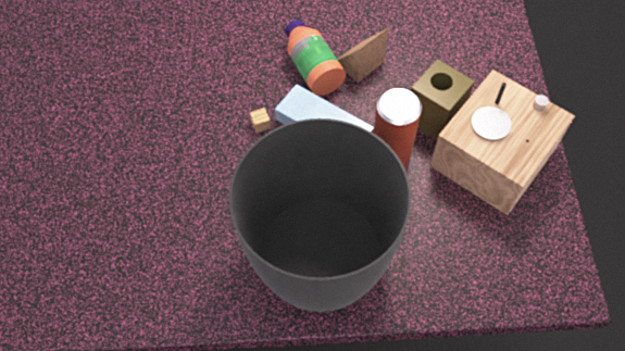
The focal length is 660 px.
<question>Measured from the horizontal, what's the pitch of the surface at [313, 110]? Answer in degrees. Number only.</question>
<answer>0</answer>
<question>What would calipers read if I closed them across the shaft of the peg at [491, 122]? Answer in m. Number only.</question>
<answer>0.05</answer>
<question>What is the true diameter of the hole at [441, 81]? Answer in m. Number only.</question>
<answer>0.03</answer>
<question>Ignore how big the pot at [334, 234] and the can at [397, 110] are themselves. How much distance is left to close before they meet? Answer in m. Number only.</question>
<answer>0.04</answer>
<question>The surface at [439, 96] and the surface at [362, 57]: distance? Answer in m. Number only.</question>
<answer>0.13</answer>
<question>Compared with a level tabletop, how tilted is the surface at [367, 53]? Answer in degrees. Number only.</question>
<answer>90</answer>
